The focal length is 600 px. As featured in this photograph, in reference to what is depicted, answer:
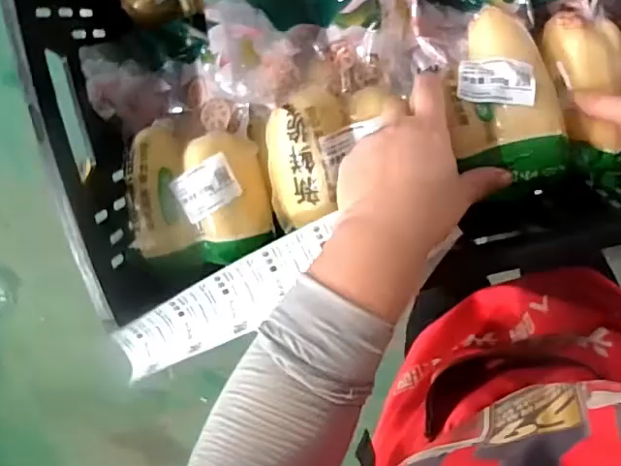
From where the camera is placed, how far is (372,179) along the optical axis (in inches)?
14.71

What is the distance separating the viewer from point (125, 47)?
54.4 centimetres

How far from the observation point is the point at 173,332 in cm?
46.3

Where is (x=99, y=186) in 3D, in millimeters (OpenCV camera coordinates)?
(-185, -41, 497)

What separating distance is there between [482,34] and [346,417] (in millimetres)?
314

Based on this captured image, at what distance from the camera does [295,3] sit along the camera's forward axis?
1.586 ft

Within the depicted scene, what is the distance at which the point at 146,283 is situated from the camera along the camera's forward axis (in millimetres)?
526

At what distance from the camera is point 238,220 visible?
50.0 centimetres

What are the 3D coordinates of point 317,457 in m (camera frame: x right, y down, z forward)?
(0.000, 0.130, 0.332)

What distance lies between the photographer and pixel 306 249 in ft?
1.434

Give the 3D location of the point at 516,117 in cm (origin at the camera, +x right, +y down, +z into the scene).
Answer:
(15.3, -8.9, 42.7)

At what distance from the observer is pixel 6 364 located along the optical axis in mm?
1503

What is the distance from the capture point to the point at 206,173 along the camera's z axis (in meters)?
0.491
